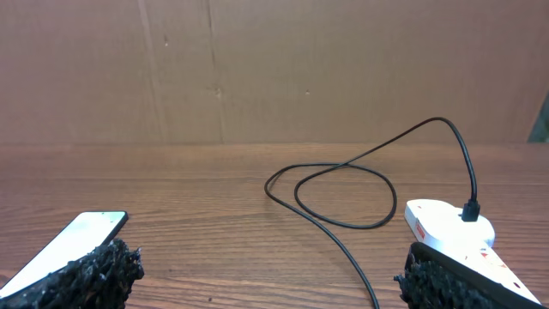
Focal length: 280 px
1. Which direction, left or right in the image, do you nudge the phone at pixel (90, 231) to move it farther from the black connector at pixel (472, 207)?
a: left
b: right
a
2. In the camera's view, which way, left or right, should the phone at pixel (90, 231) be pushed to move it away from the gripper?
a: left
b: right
a
